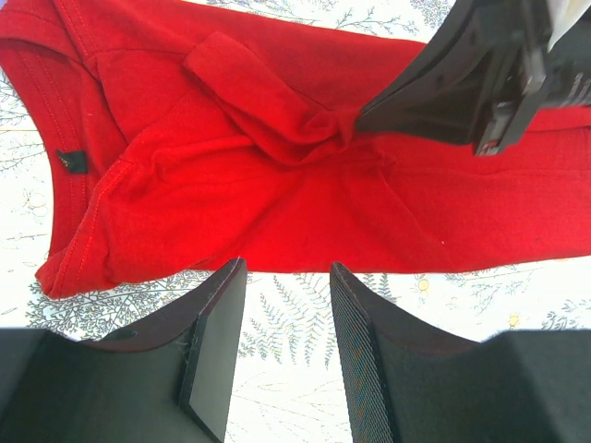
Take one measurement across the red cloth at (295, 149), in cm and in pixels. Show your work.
Actual size: about 20.9 cm
Edges: (295, 24), (295, 270)
Size in the image = 270 - 24 = 246 px
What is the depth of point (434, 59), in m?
0.210
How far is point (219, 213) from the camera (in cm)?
26.2
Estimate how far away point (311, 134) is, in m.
0.265
